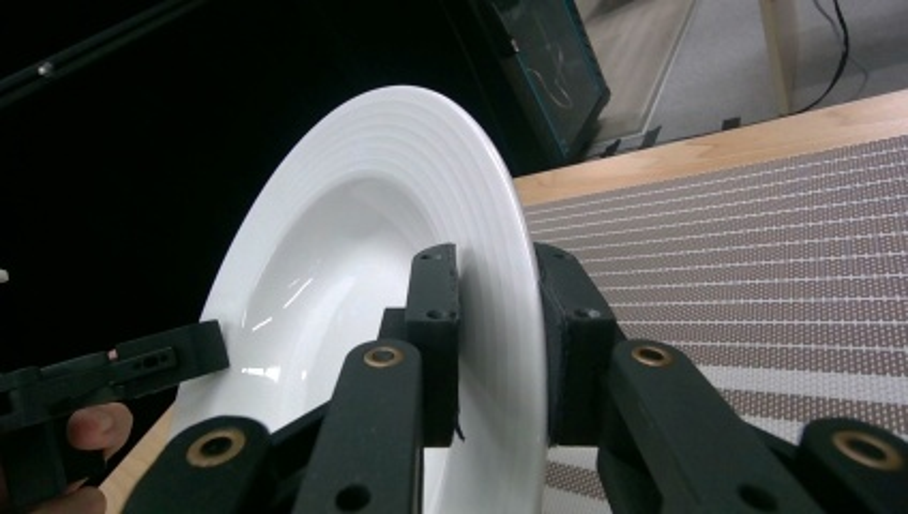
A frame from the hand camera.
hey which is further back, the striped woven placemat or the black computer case black computer case
